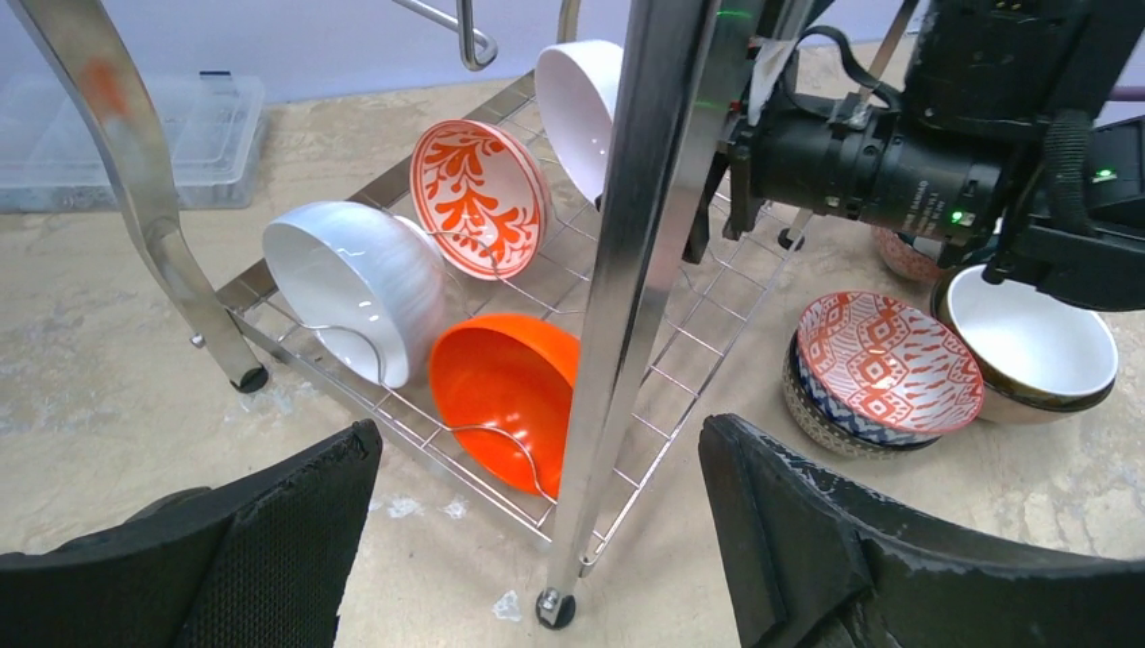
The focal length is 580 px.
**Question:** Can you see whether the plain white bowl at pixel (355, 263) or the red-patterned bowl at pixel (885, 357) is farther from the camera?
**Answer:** the red-patterned bowl

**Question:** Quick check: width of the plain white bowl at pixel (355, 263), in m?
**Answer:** 0.11 metres

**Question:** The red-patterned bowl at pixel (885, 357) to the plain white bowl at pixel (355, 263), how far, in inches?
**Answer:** 14 inches

